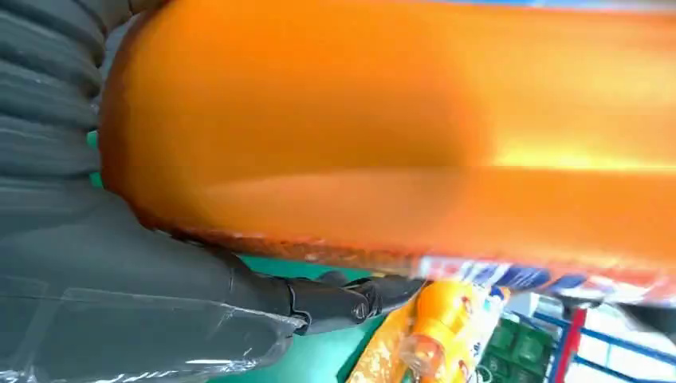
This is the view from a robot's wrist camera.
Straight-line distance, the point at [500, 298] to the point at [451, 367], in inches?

I get 7.0 in.

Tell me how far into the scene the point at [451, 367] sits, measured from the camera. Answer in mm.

I'd say 482 mm.

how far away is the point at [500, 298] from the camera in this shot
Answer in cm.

59.5 cm from the camera.

